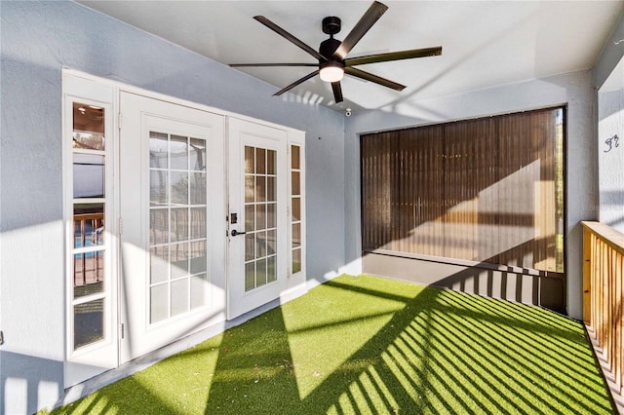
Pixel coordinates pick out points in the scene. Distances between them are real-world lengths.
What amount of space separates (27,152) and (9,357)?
1.27m

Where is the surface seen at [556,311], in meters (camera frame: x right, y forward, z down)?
(2.86, 3.43, 1.21)

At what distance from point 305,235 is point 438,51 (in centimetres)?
284

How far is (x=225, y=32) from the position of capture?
250cm

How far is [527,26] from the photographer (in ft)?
7.86

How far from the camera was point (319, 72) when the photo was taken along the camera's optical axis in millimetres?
2309

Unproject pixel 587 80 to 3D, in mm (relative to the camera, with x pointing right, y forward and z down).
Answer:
(2973, 3166, -1373)

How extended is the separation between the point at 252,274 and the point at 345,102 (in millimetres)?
2763

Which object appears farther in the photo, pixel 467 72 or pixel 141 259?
pixel 467 72

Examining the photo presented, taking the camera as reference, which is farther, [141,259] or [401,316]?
[401,316]

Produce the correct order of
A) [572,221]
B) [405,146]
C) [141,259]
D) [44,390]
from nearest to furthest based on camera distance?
[44,390] < [141,259] < [572,221] < [405,146]

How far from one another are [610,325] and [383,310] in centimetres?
190

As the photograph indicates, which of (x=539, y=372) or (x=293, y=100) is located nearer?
(x=539, y=372)

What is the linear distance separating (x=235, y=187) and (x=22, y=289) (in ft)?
6.01

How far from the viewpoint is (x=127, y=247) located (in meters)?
2.39

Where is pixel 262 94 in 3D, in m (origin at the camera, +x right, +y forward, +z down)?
(-0.59, 3.52, -1.35)

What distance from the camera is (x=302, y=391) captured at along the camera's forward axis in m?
2.06

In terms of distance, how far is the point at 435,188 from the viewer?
4.32 m

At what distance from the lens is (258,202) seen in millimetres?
3537

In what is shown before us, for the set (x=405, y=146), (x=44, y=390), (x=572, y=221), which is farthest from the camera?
(x=405, y=146)

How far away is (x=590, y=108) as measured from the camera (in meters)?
3.14

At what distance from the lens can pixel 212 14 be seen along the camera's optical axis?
2.26 m

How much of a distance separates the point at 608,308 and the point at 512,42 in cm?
238
